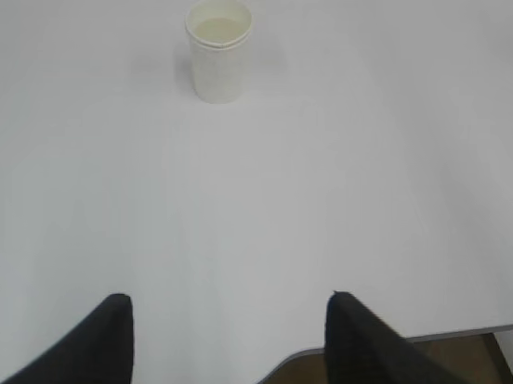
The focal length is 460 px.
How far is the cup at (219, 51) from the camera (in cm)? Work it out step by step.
True size: about 5.7 cm
Endpoints: (190, 51), (247, 51)
Size in pixels = 247 - 190 = 57 px
Depth = focal length * true size / size in pixels = 460 * 5.7 / 57 = 46.0 cm
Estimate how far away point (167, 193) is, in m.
0.44
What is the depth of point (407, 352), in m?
0.09
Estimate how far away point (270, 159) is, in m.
0.47
